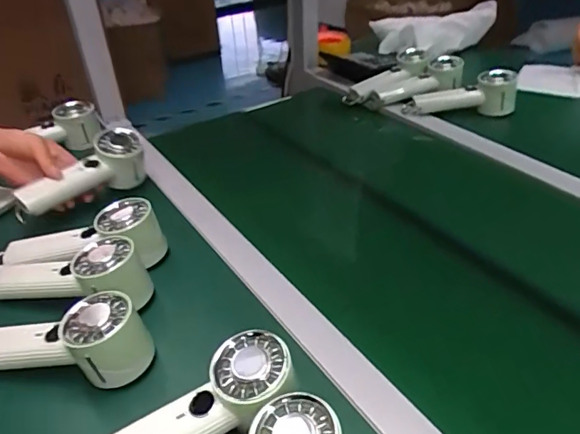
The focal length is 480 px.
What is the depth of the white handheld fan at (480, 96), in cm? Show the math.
Opposite edges: (403, 105), (515, 107)
Physical size ≈ 20.0 cm
Size in the image = sqrt((515 - 403)^2 + (107 - 105)^2) = 112 px
Depth = focal length * physical size / size in the image = 480 * 20.0 / 112 = 85.7 cm
